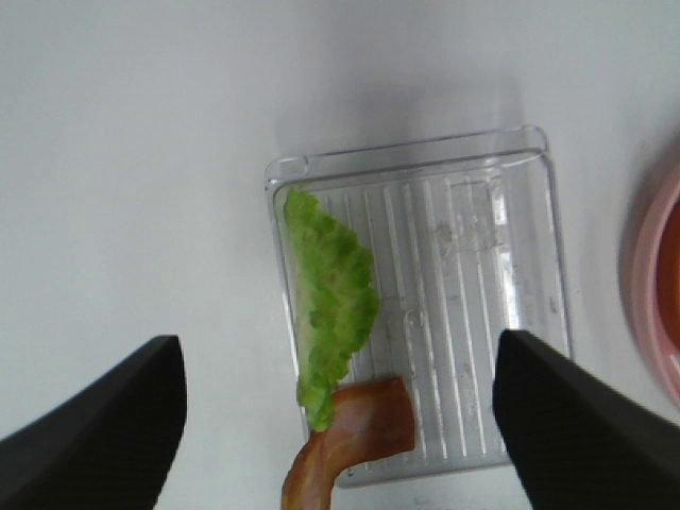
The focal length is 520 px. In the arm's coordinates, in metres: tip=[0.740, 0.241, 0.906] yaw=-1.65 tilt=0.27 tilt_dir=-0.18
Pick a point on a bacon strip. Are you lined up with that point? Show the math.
Bacon strip: at (374, 422)
Going straight down, the gripper lands at: (326, 287)
Offset right in the image: about 0.030 m
Offset up in the image: about -0.091 m
Image right, in the arm's axes = (cos(yaw), sin(yaw)) = (cos(-1.65), sin(-1.65)) = (-0.079, -0.997)
Image up, in the arm's axes = (-sin(yaw), cos(yaw)) = (0.997, -0.079)
Move = offset right * image right + offset up * image up = 0.030 * (-0.079, -0.997) + (-0.091) * (0.997, -0.079) = (-0.093, -0.023) m
Target = tip + move = (0.740, 0.241) + (-0.093, -0.023) = (0.647, 0.218) m
Length of the move = sqrt((-0.093)^2 + (-0.023)^2) = 0.096 m
Lined up (within 0.02 m)? 0.096 >= 0.02, so no
